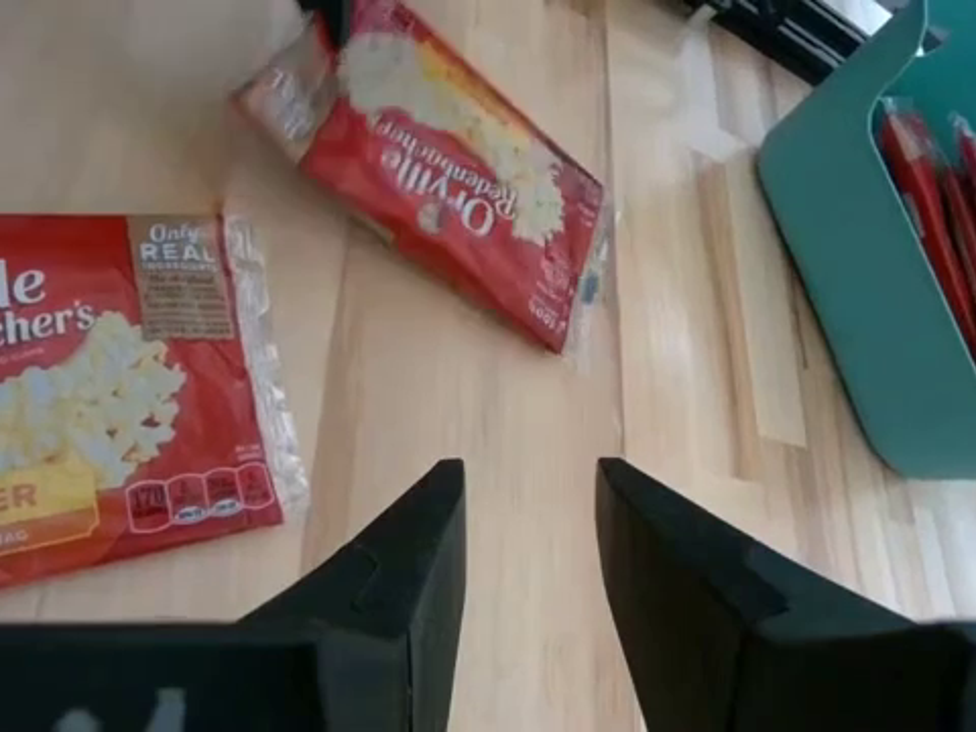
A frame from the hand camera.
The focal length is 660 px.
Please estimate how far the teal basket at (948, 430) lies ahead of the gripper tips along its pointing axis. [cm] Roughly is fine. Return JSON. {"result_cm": 22}
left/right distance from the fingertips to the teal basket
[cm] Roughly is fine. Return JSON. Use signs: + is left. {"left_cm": -24}
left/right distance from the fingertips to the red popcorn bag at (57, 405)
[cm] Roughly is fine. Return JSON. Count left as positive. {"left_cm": 12}
